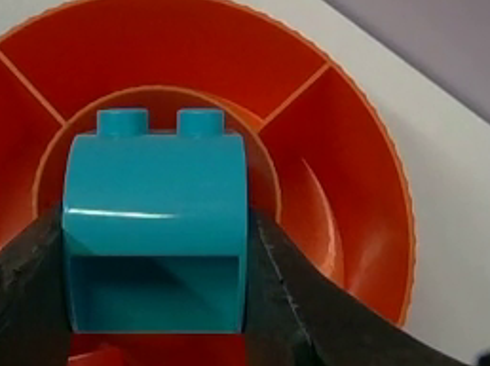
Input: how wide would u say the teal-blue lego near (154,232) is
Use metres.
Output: ~0.034 m
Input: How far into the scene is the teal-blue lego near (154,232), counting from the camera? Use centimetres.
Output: ~13.7 cm
